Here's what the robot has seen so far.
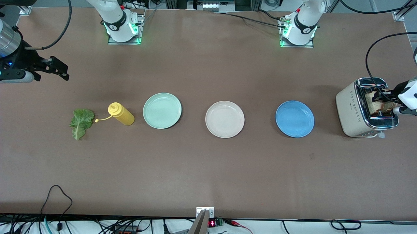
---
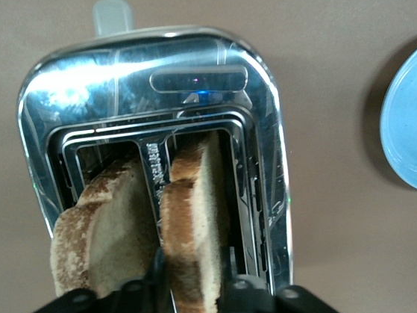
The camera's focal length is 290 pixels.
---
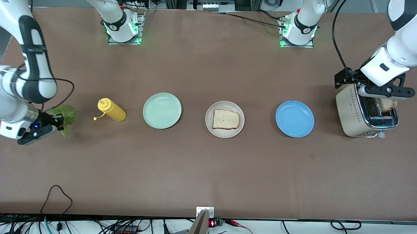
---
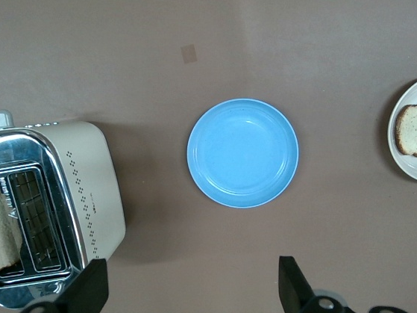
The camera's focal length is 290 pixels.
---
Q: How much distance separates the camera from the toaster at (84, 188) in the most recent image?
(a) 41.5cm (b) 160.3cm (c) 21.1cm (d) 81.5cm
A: (a) 41.5cm
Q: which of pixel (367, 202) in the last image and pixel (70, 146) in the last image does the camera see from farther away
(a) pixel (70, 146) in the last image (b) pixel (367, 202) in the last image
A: (b) pixel (367, 202) in the last image
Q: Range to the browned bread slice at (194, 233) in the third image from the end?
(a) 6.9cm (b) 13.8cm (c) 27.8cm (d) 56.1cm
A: (b) 13.8cm
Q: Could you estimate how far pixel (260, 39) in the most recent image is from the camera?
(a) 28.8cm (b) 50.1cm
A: (b) 50.1cm
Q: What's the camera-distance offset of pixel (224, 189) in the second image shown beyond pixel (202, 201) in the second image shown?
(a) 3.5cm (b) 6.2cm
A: (a) 3.5cm
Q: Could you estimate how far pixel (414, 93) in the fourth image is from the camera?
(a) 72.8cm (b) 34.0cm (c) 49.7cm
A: (c) 49.7cm
